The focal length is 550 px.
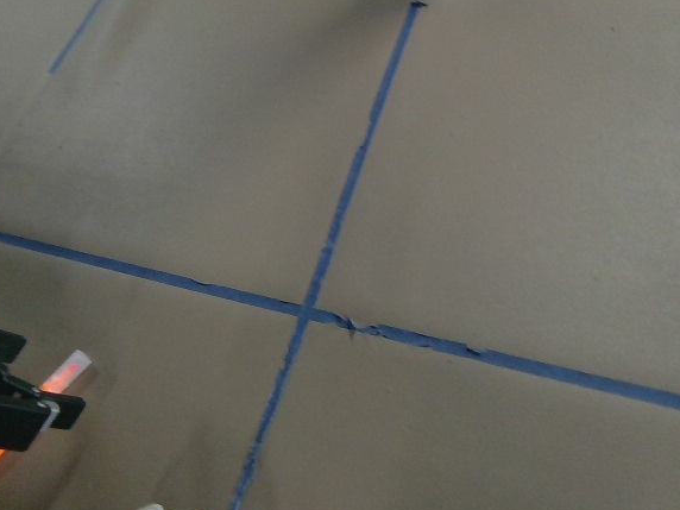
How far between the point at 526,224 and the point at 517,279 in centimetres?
4.8

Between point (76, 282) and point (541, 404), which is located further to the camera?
point (76, 282)

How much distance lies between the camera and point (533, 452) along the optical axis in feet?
1.176

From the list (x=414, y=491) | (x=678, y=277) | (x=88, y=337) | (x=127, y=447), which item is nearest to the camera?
(x=414, y=491)

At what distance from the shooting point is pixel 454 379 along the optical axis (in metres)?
0.389

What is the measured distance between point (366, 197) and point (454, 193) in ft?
0.241

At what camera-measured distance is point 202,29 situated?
61.3 centimetres

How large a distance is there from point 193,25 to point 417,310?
0.427 m

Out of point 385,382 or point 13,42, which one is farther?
point 13,42

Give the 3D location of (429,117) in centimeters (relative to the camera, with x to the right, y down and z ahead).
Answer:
(8.0, -12.4, 49.5)

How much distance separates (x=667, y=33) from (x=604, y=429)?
349 millimetres

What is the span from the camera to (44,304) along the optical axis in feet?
1.609

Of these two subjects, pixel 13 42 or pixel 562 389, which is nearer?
pixel 562 389

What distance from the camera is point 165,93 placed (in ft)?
1.901

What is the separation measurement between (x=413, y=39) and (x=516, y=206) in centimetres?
21.1

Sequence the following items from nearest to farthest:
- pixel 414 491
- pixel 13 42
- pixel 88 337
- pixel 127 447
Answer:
pixel 414 491, pixel 127 447, pixel 88 337, pixel 13 42

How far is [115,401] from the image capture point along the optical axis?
43.5 centimetres

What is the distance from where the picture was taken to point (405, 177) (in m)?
0.472

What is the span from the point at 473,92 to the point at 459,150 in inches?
2.52

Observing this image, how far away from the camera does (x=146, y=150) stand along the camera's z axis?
549mm

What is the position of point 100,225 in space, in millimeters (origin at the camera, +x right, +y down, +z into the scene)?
(-228, -28, 519)

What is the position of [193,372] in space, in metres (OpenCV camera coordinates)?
(-0.116, 0.093, 0.432)

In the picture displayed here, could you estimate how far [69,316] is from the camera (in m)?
0.480
